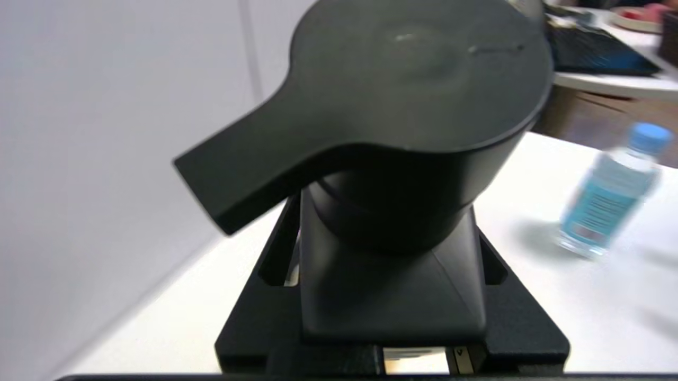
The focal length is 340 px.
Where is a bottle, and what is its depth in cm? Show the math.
Pixel: (620, 181)
Edges: (576, 253), (653, 125)
Span in pixels = sqrt((653 - 576)**2 + (253 - 125)**2) = 149 px
Real span ~ 17.2 cm
Distance = focal length * real span / span in pixels = 340 * 17.2 / 149 = 39.2 cm
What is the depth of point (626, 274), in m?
0.421
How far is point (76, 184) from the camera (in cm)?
29.4
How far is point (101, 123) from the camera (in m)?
0.294
